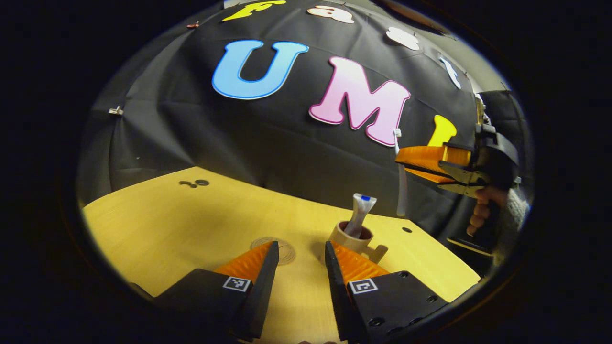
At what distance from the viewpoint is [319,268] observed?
253 mm

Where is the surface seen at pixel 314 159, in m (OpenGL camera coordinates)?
(0.030, 0.069, -0.529)

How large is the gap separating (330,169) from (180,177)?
0.560 meters

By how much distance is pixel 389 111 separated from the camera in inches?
17.93

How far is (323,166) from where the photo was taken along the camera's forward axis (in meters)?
0.540

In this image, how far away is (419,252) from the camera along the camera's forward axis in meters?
0.350

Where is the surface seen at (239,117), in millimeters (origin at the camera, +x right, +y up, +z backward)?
(-228, 232, -456)

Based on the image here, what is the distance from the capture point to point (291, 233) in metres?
0.356

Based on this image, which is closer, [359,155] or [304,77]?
[304,77]

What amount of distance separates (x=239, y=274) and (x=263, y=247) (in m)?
0.048

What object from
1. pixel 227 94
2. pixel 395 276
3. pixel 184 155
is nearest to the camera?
pixel 395 276

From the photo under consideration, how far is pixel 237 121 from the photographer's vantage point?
46.1 cm

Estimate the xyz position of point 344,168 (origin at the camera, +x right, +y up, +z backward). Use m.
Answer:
(0.138, 0.036, -0.540)

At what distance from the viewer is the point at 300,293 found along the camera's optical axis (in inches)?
7.06

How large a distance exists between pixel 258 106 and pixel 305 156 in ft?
0.847

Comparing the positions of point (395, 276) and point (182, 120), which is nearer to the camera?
point (395, 276)

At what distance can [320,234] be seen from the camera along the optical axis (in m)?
0.387

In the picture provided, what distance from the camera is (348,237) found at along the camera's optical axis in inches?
9.95

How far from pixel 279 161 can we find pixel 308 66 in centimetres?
40.5

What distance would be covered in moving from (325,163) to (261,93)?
353 mm

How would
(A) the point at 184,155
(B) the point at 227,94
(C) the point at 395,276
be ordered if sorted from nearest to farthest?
(C) the point at 395,276
(B) the point at 227,94
(A) the point at 184,155

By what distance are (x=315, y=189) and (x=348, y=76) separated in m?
0.495

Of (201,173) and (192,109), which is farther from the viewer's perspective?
(201,173)
